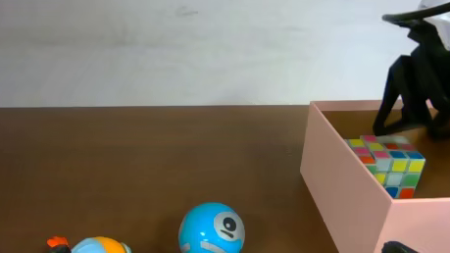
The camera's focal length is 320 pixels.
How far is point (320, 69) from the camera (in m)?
0.60
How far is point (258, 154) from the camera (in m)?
0.47
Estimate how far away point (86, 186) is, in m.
0.40
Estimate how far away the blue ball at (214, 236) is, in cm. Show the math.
True span: about 5.6 cm
Opposite edges: (178, 236), (244, 236)
Span in pixels = 244 - 178 = 66 px
Depth = focal length * true span / span in pixels = 320 * 5.6 / 66 = 27.2 cm
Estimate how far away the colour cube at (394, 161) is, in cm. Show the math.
True span: about 7.5 cm
Opposite edges: (372, 135), (416, 186)
Span in pixels = sqrt((416 - 372)^2 + (186 - 135)^2) = 67 px
Depth = focal length * true span / span in pixels = 320 * 7.5 / 67 = 35.8 cm
